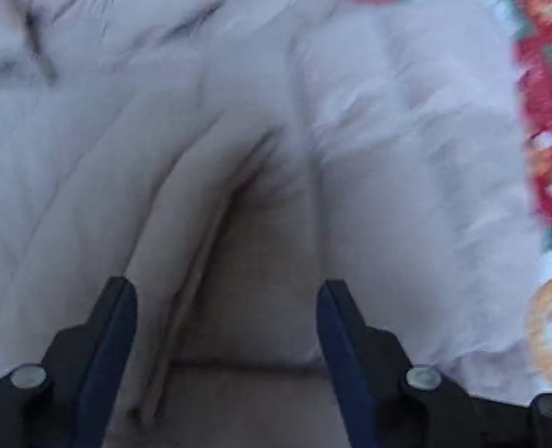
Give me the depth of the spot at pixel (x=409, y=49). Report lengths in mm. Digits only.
186
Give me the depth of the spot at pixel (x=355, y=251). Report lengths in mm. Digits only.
148
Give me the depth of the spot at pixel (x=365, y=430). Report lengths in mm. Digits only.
76
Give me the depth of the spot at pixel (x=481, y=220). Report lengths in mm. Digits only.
143
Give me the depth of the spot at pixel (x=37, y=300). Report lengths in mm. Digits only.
145
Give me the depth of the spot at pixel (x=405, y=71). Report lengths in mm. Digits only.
181
